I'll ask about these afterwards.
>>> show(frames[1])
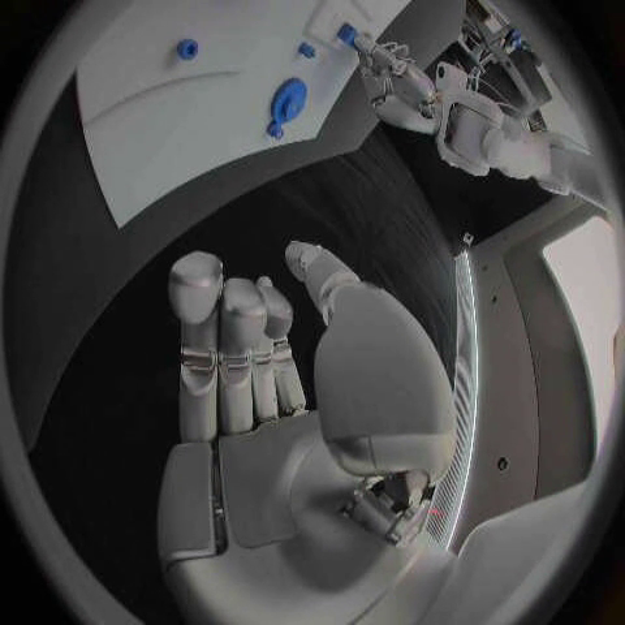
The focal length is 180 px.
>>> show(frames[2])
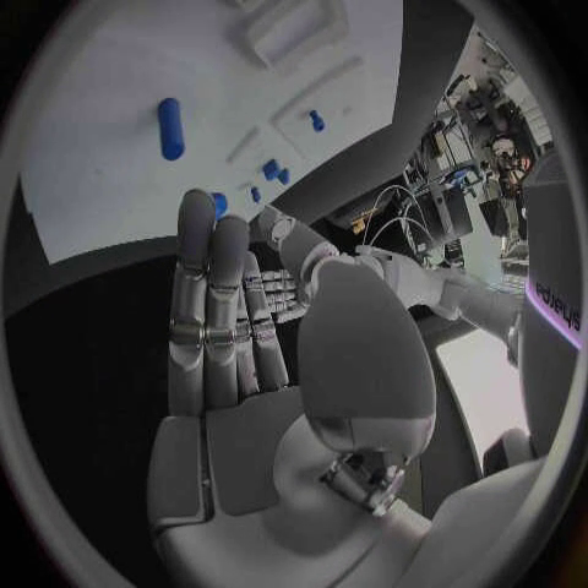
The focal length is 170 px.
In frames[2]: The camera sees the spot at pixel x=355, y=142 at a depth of 0.24 m.
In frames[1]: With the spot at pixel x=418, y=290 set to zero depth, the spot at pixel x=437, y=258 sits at 0.46 m.
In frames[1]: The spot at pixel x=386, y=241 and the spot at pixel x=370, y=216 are 0.18 m apart.
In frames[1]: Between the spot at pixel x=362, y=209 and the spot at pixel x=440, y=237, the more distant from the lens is the spot at pixel x=440, y=237.
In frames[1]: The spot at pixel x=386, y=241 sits 1.12 m from the camera.
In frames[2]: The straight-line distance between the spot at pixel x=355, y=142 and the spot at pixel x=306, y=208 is 0.28 m.
